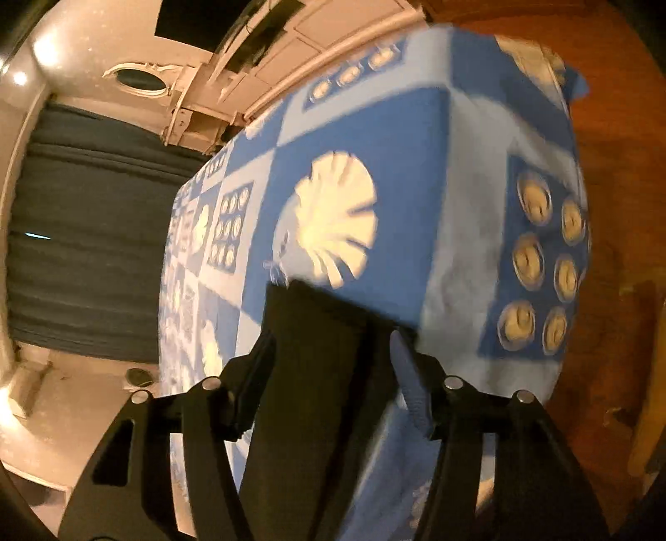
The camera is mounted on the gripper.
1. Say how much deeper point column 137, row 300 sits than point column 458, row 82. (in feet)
It's 7.1 ft deeper.
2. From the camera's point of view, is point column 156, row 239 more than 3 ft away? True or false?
True
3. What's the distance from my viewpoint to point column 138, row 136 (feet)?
The depth is 6.7 ft.
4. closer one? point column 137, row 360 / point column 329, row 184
Going with point column 329, row 184.
